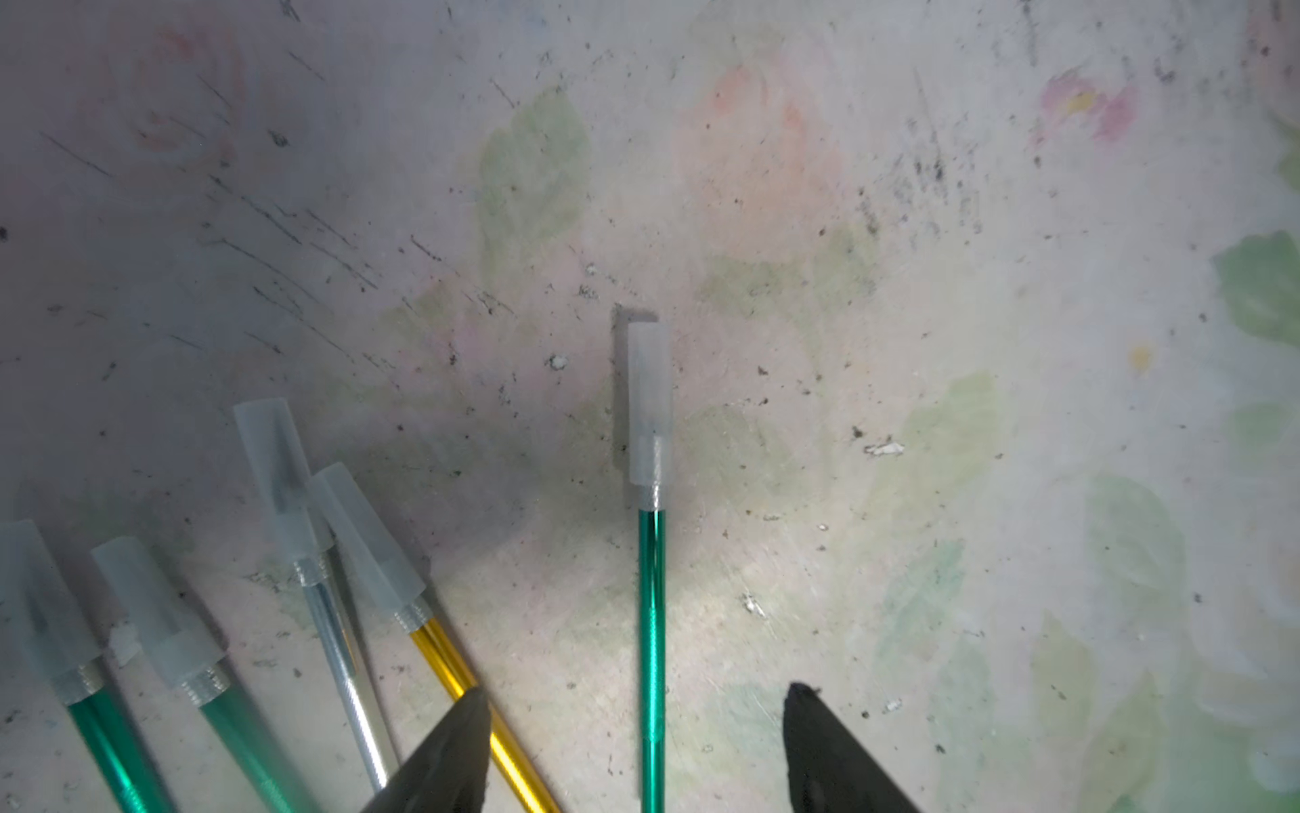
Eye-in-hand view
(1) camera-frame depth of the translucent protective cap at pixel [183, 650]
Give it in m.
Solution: 0.123 m
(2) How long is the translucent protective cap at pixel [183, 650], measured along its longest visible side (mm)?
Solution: 40 mm
